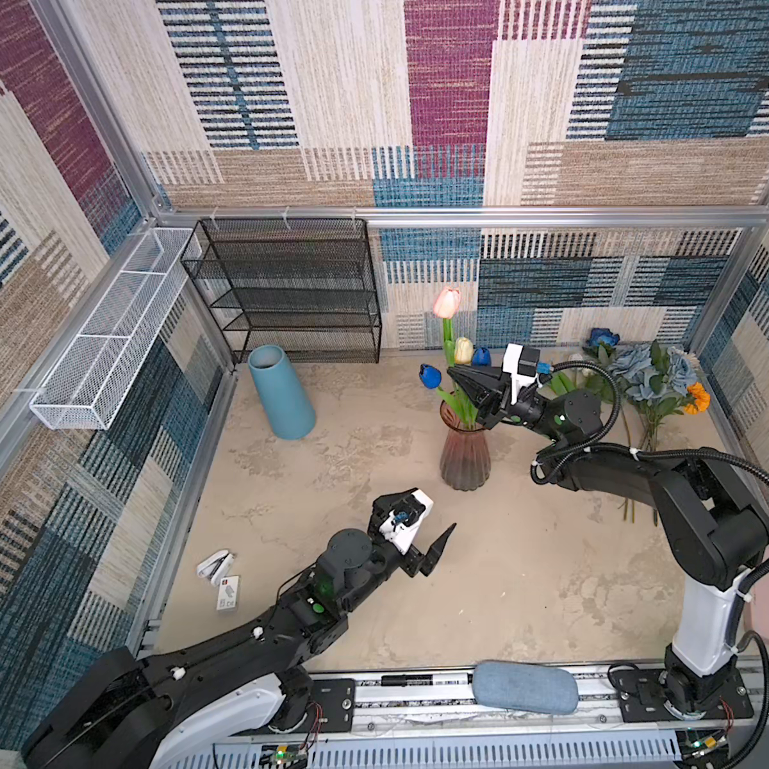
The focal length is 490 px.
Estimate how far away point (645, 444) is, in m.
1.053
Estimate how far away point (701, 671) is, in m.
0.633
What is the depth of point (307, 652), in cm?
60.8
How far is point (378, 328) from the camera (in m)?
1.175
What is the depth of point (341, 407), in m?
1.133
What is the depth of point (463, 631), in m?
0.834
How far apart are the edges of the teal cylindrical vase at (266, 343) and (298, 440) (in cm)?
23.9
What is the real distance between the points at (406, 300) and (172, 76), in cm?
59.1
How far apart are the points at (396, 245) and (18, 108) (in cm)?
61.9
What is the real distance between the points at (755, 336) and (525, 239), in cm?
53.9
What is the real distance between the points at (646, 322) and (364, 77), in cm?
85.1
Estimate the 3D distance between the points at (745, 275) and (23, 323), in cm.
132.4
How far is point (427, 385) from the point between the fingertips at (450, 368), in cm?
7.9
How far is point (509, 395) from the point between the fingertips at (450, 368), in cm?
10.1
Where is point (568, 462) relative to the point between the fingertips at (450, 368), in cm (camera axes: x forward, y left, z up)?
-3.5, -17.4, -14.1
